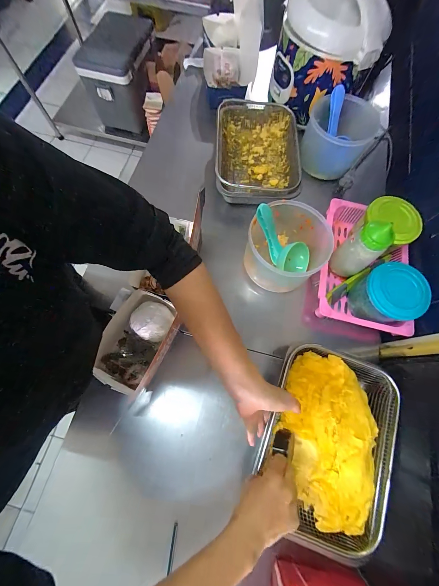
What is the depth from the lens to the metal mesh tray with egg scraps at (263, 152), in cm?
65.8
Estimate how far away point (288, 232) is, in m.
0.461
